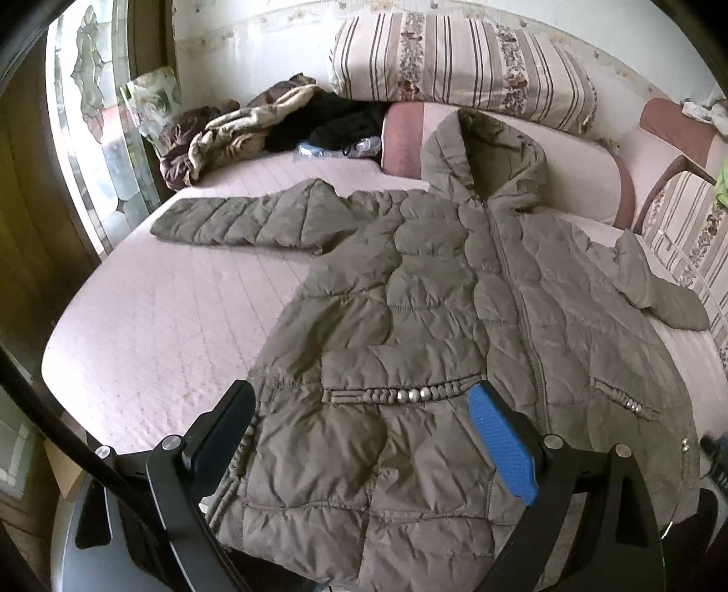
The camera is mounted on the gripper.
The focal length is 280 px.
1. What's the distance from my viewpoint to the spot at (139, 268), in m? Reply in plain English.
From where the picture was taken, the spot at (139, 268) is about 0.387 m away.
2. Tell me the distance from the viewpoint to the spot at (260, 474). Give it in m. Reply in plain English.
The spot at (260, 474) appears at a camera distance of 0.168 m.
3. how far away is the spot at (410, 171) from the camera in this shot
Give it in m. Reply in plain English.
The depth of the spot at (410, 171) is 0.669 m.
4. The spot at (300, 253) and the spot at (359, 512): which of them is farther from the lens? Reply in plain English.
Measured from the camera, the farther of the spot at (300, 253) and the spot at (359, 512) is the spot at (300, 253).
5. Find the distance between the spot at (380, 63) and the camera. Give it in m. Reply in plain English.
The z-distance from the camera to the spot at (380, 63) is 0.525 m.
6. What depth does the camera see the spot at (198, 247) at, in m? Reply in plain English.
The scene depth at the spot at (198, 247) is 0.412 m.
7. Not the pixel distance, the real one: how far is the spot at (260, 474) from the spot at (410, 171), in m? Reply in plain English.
Between the spot at (260, 474) and the spot at (410, 171), the distance is 0.715 m.
